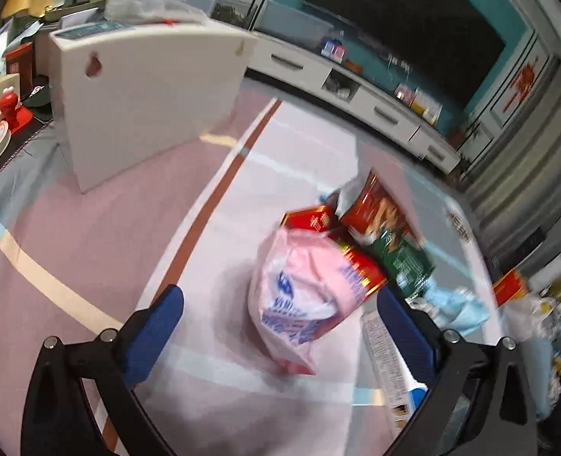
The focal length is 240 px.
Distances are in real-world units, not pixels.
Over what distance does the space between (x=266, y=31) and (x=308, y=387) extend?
1864mm

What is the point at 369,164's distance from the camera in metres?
0.358

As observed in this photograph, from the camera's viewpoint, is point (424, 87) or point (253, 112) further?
point (424, 87)

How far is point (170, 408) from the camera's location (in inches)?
3.71

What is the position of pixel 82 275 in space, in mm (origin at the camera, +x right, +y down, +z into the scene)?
(-128, 32, 113)

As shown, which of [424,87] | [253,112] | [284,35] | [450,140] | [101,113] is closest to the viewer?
[101,113]

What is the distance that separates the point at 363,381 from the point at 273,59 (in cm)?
174.5

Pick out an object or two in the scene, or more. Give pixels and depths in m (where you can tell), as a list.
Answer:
- long white-and-blue carton (385, 358): 0.155 m
- striped pink-and-grey rug (95, 241): 0.129 m
- red-and-green glossy snack bag (389, 233): 0.191 m
- flat red foil packet (350, 256)
- white rectangular box (141, 93): 0.130 m

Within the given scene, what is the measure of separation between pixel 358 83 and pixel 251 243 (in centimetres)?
172.1

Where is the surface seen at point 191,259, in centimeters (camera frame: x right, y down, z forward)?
(-6.1, 2.2, 15.5)

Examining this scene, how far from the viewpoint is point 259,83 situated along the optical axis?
1473 mm

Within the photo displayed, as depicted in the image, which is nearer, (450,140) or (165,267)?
(165,267)

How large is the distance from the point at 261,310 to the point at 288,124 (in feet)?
0.950

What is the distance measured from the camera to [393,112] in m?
1.510

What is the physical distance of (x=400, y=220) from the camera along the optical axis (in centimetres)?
19.1

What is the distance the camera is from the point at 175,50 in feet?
0.405

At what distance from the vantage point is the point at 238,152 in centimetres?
24.2

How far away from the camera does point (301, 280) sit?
0.115 meters
